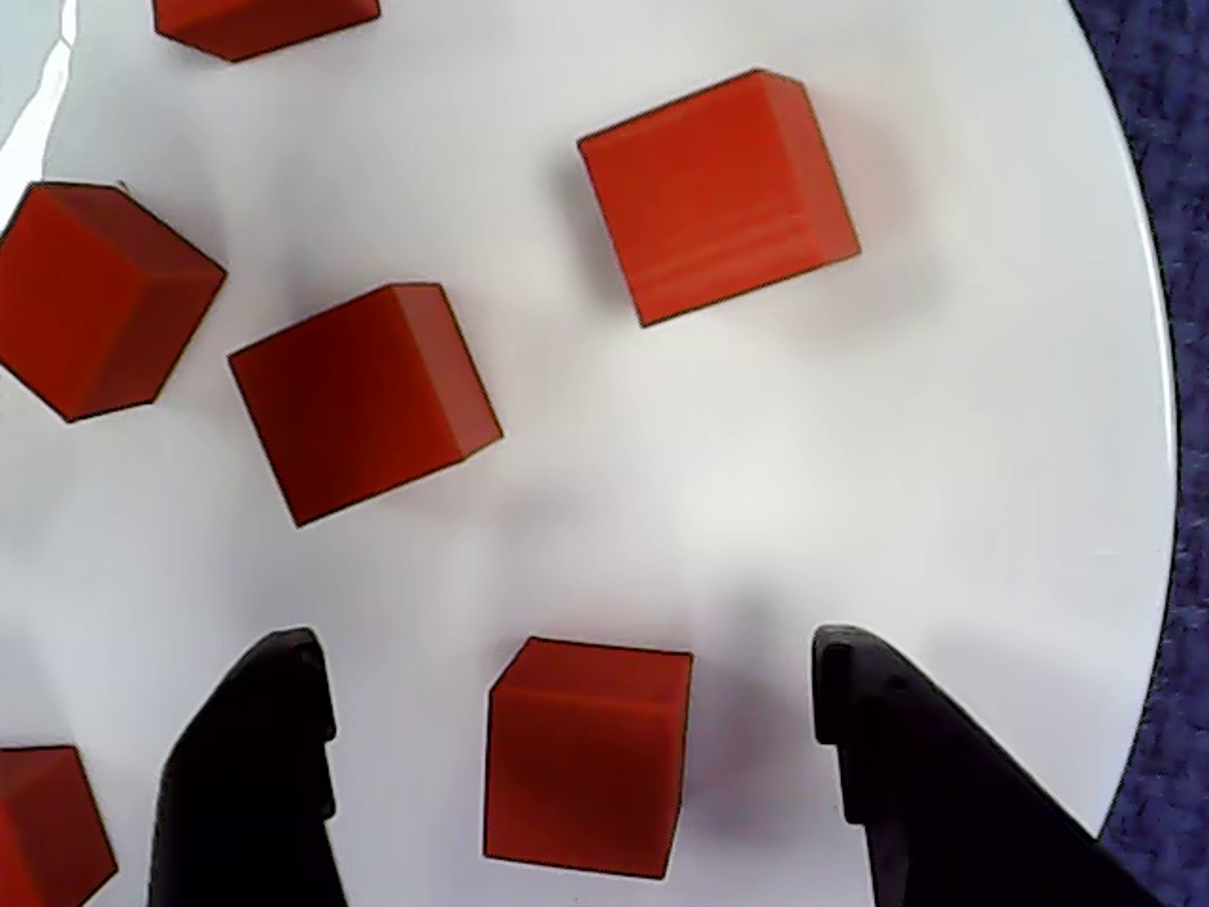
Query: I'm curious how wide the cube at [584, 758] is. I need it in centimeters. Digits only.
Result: 2.3
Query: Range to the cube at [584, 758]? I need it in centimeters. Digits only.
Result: 11.4
